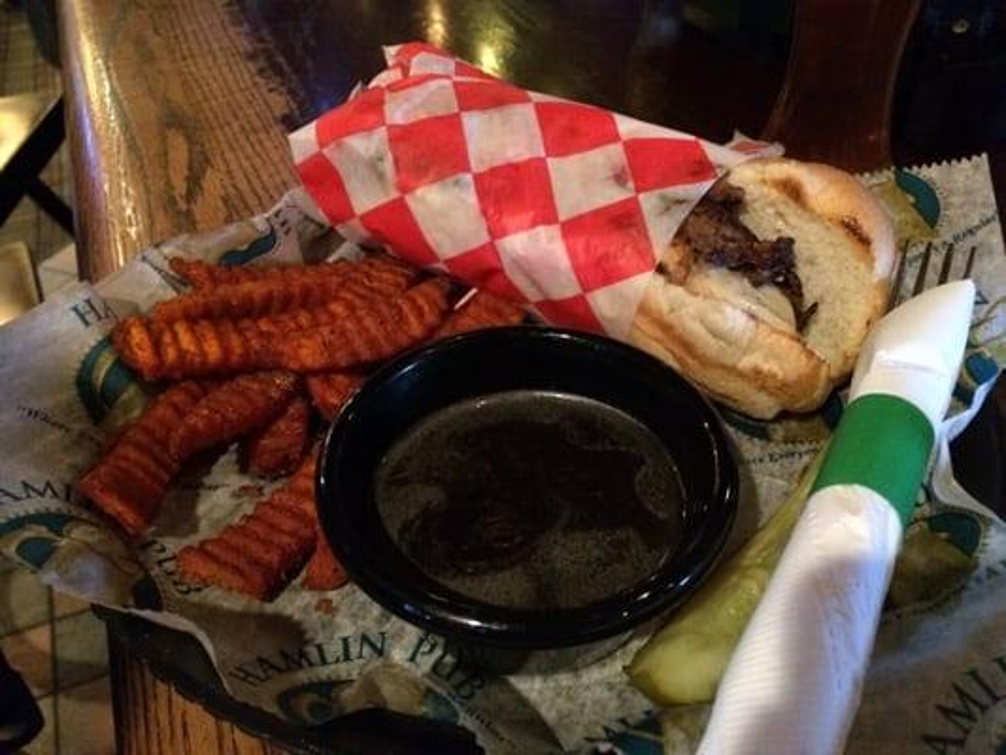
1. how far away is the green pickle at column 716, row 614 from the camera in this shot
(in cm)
34.5 cm
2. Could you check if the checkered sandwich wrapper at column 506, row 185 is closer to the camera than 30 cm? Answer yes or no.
No
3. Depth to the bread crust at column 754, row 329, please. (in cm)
41.3 cm
